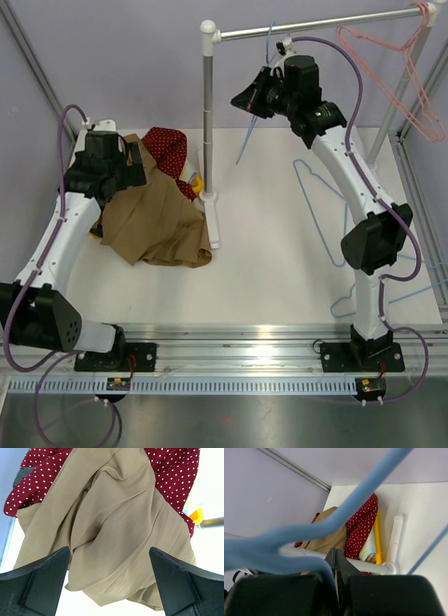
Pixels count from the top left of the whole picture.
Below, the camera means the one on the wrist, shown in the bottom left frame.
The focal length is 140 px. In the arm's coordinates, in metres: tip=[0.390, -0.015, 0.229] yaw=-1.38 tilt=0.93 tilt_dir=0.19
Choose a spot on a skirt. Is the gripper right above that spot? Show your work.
Skirt: at (115, 528)
Spot straight below the gripper: (111, 548)
Offset right in the image ≈ 0.007 m
Offset up in the image ≈ 0.029 m
Image right, in the arm's axes = (cos(yaw), sin(yaw)) = (cos(-1.38), sin(-1.38)) = (0.190, -0.982)
Image up, in the arm's axes = (-sin(yaw), cos(yaw)) = (0.982, 0.190)
Move = offset right × image right + offset up × image up = 0.007 × (0.190, -0.982) + 0.029 × (0.982, 0.190) = (0.030, -0.001) m
Target = tip + move = (0.390, -0.015) + (0.030, -0.001) = (0.420, -0.016) m
Length of the move = √(0.030² + (-0.001)²) = 0.030 m
Lined up (within 0.02 m)? 0.030 ≥ 0.02, so no
